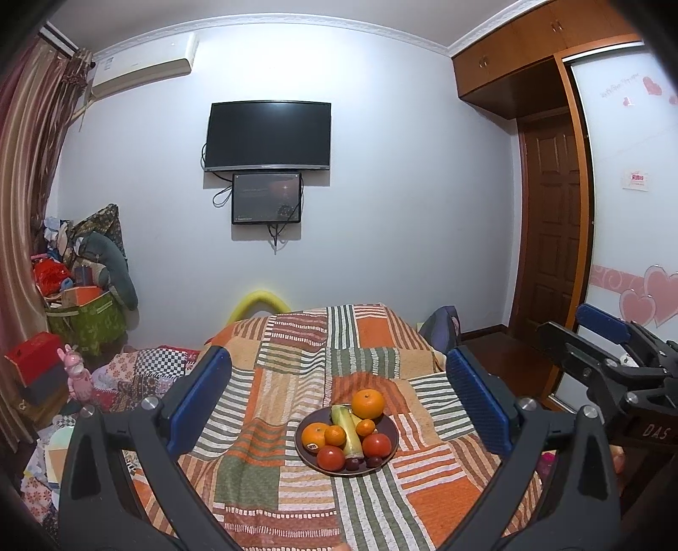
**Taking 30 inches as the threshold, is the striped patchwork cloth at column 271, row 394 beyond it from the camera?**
no

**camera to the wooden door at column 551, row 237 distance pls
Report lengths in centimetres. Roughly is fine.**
around 157 centimetres

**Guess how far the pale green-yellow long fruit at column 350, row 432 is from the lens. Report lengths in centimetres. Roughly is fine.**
around 40 centimetres

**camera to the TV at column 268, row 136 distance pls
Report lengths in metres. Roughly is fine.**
around 1.30 metres

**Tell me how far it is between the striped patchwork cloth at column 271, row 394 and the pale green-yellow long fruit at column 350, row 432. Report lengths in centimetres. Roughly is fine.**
around 24 centimetres

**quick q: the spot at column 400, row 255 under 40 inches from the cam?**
no

